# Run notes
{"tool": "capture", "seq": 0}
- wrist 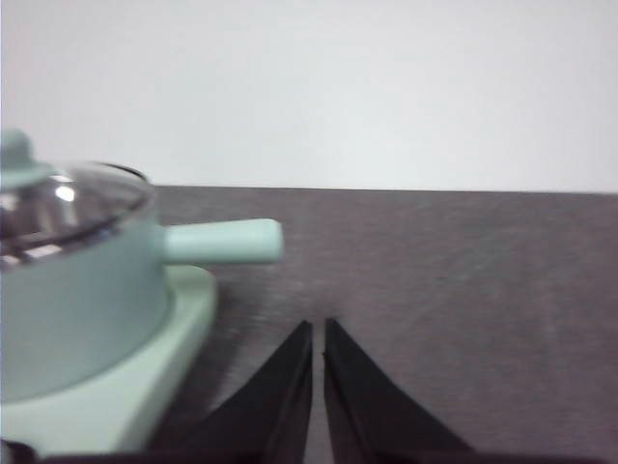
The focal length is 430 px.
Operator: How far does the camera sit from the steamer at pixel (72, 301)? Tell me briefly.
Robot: Looks like 9.4 in.
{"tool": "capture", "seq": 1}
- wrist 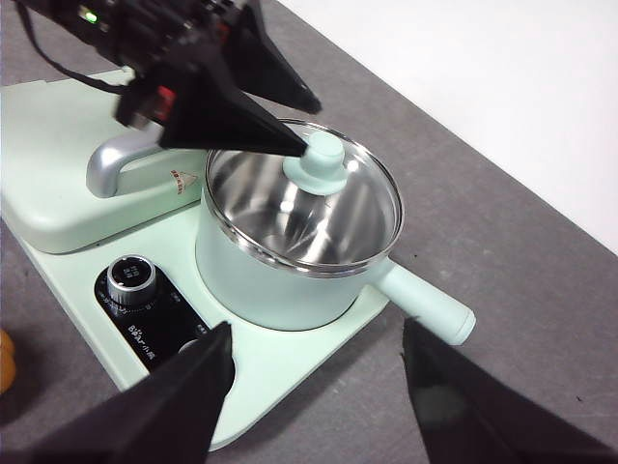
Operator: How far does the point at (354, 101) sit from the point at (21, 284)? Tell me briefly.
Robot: Best guess: 21.5 in.
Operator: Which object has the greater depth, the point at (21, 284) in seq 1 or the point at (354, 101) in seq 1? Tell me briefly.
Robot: It's the point at (354, 101) in seq 1.
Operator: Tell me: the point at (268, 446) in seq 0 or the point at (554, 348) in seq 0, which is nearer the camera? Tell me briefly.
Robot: It's the point at (268, 446) in seq 0.
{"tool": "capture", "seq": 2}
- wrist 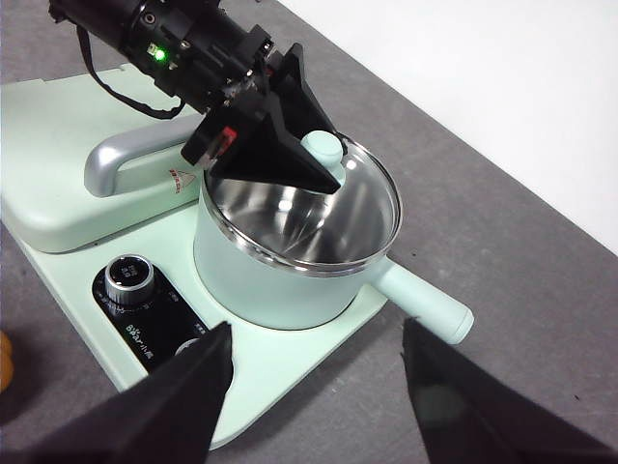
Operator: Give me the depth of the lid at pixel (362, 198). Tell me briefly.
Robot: 14.6 in from the camera.
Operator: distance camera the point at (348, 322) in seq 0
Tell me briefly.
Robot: It's roughly 15.6 in from the lens.
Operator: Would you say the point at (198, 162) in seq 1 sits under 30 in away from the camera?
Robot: Yes.
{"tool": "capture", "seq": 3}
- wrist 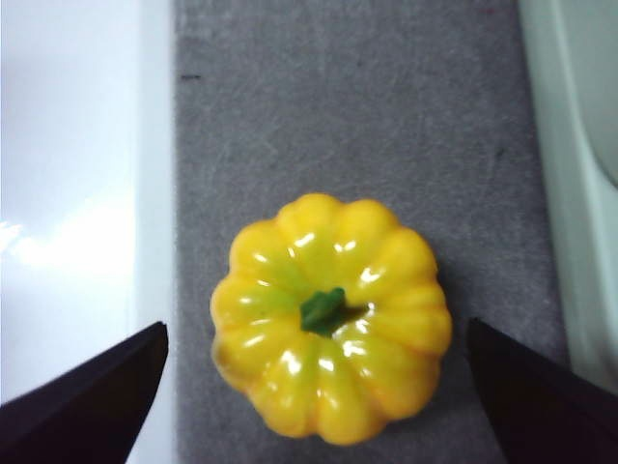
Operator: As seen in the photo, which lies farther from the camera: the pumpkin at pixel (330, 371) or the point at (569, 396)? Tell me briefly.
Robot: The pumpkin at pixel (330, 371) is the farther one.
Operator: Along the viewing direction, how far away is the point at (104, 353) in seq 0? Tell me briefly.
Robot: Roughly 10.3 in from the viewpoint.
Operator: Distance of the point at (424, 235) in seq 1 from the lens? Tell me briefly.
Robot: 22.1 in, roughly.
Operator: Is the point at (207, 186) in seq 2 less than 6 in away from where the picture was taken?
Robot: No.
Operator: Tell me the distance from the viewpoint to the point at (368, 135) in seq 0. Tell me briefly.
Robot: 28.0 in from the camera.
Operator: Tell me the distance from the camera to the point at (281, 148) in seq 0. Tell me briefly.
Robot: About 29.3 in from the camera.
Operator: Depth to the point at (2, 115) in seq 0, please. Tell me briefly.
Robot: Roughly 30.6 in.
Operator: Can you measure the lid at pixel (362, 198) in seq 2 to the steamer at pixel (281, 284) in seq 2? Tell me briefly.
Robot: Roughly 4.5 in in a straight line.
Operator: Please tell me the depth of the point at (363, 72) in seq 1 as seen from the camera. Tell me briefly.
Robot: Roughly 31.9 in.
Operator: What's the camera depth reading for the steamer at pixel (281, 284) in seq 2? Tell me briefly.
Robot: 11.9 in from the camera.
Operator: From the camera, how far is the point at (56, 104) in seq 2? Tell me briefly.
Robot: Roughly 15.4 in.
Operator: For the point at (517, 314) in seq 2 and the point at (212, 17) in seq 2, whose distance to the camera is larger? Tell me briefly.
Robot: The point at (517, 314) in seq 2 is more distant.
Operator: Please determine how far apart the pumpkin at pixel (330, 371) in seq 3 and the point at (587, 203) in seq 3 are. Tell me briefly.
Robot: I get 3.6 in.
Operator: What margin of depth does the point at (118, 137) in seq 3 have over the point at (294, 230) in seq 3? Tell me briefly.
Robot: Around 2.6 in, I think.
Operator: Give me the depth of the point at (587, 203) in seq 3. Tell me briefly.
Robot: Maybe 5.2 in.
